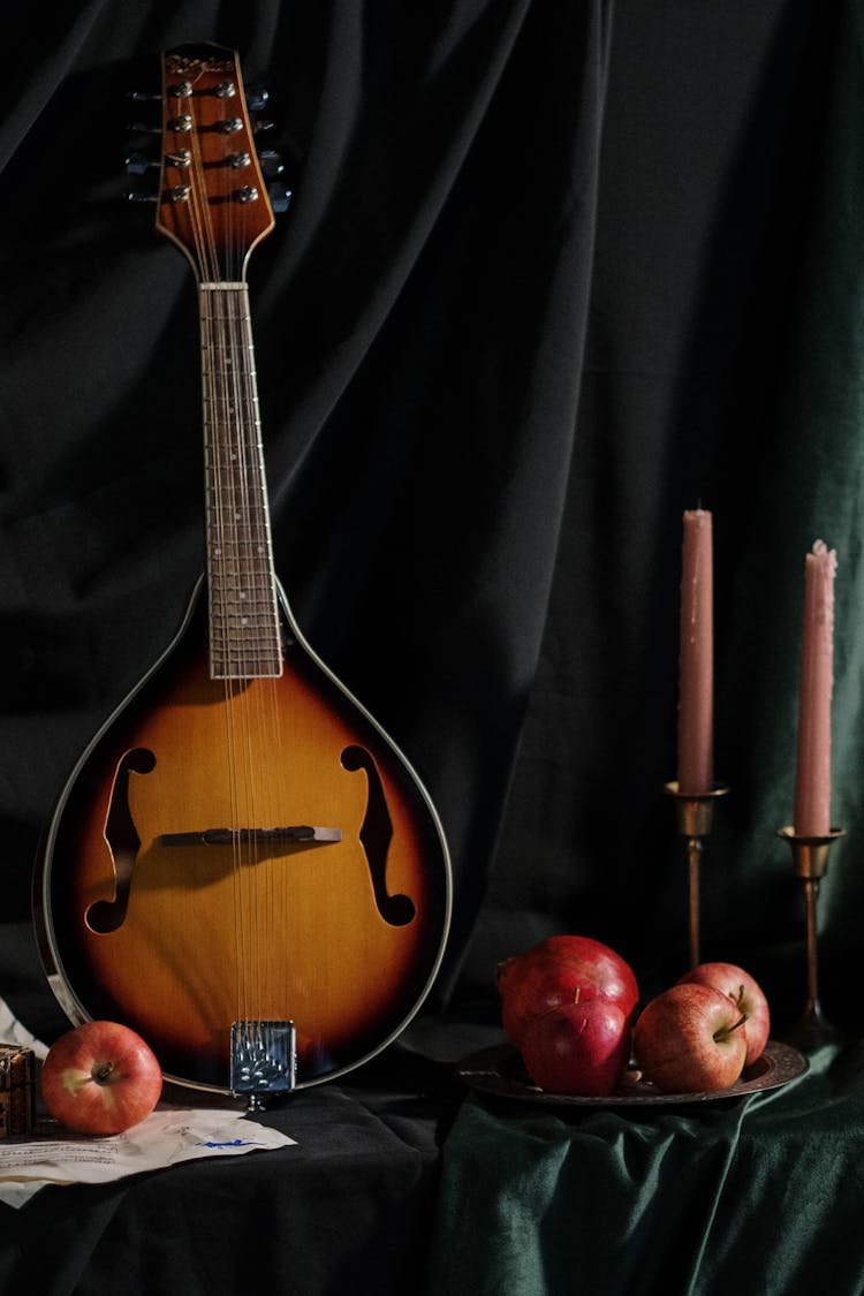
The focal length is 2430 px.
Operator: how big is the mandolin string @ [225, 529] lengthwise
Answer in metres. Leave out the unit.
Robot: 0.565
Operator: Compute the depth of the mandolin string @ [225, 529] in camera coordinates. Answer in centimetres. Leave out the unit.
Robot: 154.1
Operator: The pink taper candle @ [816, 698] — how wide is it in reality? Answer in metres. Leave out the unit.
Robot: 0.019
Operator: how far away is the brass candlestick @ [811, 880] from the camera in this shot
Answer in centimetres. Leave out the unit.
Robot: 166.8
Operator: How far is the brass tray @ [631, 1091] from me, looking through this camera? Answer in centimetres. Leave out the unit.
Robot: 151.0
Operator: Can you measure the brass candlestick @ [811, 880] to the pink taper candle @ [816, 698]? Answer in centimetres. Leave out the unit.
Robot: 12.7
